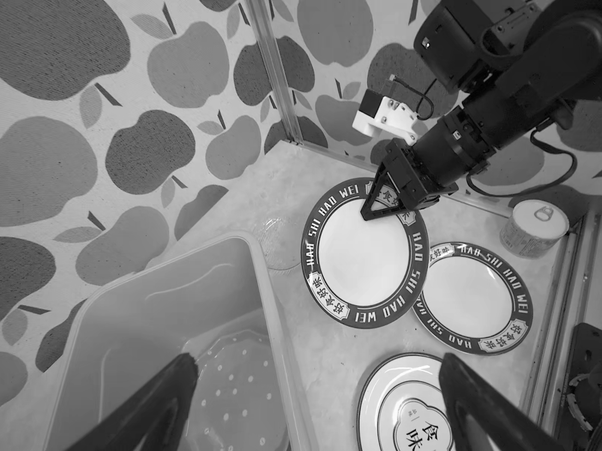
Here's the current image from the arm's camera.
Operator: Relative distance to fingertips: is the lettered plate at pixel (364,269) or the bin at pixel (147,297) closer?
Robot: The lettered plate is closer.
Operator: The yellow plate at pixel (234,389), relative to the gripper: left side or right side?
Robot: left
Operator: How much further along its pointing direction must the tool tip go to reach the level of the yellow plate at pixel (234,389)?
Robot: Roughly 18.5 centimeters ahead of the tips.
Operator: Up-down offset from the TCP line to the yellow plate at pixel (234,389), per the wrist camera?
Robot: Moving 31.6 centimeters down aligns it.
